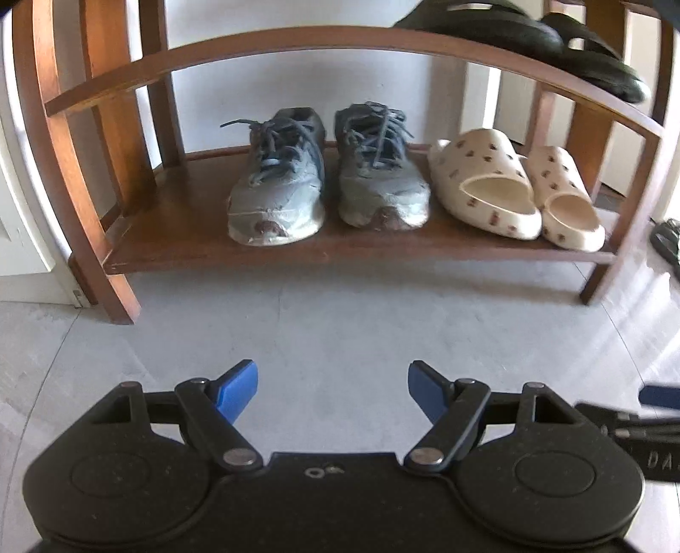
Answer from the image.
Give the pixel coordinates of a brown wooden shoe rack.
(340, 251)
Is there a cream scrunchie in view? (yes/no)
no
